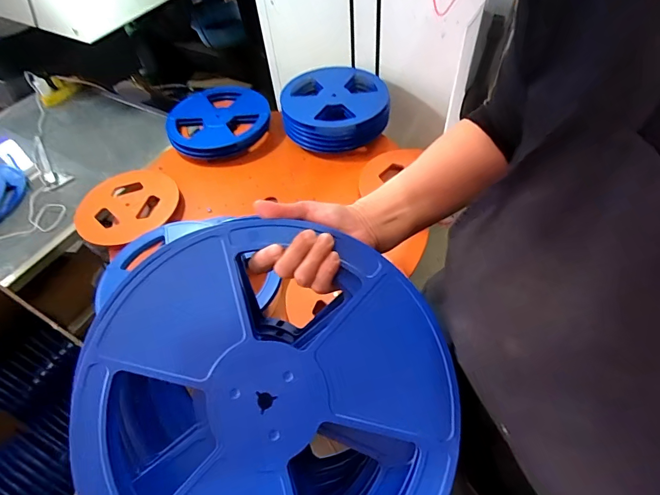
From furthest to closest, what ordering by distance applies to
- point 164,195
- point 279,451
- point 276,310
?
point 164,195
point 276,310
point 279,451

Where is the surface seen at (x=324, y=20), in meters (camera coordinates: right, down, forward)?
(-0.018, -0.815, 1.386)

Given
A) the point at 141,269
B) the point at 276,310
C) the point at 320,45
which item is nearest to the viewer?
the point at 141,269

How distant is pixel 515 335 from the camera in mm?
233

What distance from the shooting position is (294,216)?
38.3 cm

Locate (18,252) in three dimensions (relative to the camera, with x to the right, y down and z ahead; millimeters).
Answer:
(-850, 13, 1051)

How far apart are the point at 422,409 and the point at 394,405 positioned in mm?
24

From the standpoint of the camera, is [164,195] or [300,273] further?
[164,195]

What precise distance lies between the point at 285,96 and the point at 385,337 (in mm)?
945

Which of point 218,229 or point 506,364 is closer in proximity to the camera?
point 506,364

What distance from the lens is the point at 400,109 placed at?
1.251 m

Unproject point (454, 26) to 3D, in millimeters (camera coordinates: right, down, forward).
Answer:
(337, -597, 1042)

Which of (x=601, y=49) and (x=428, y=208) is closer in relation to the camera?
(x=601, y=49)

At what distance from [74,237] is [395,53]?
1.086m

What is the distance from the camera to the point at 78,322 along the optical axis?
1288 millimetres

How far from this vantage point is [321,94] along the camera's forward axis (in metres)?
1.129

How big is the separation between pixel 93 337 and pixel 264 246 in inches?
6.83

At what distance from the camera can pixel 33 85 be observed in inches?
56.07

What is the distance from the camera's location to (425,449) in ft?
1.053

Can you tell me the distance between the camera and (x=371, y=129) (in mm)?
1112

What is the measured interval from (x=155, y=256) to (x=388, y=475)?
11.73 inches

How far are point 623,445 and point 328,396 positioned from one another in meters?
0.209

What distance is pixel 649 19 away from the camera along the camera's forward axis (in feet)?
0.531
